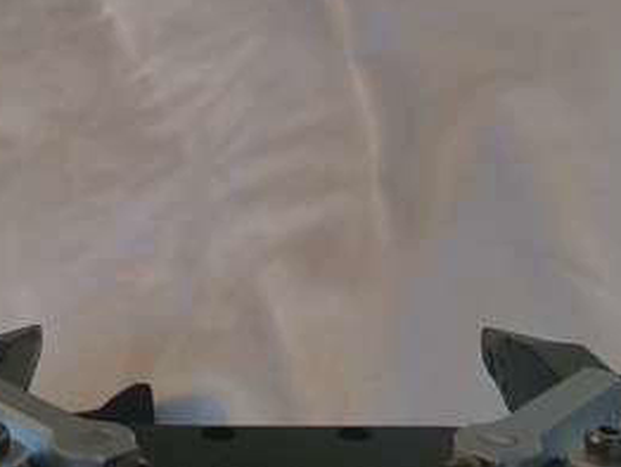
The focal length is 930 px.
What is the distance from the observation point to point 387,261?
348mm

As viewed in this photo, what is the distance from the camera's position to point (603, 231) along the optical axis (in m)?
0.300

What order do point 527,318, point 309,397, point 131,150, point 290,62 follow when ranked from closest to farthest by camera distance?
point 527,318, point 309,397, point 290,62, point 131,150

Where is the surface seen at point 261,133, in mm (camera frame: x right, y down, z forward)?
(-26, -52, 481)

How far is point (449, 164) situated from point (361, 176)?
0.050 meters

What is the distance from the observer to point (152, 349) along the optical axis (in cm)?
42.1

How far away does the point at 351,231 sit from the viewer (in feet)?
1.247

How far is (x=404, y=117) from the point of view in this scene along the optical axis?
0.409 meters

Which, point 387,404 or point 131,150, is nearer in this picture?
point 387,404

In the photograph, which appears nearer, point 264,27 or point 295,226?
point 295,226

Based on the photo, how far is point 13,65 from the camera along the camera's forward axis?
84.0 centimetres

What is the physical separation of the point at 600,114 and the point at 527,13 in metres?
0.103

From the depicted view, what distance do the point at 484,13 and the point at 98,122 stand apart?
0.290 meters

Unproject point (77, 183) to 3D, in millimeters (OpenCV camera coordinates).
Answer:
(-147, -31, 573)

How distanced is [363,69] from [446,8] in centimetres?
5.1

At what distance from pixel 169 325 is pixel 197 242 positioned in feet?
0.160

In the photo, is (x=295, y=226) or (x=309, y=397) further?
(x=295, y=226)

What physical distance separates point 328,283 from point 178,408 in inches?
3.11

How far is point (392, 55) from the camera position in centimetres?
45.2

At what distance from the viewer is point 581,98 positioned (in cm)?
34.1

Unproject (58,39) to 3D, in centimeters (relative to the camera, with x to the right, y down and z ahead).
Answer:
(-22.8, -17.5, 80.9)

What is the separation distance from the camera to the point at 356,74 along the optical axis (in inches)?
18.09

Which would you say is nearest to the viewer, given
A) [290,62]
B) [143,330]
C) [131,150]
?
[143,330]
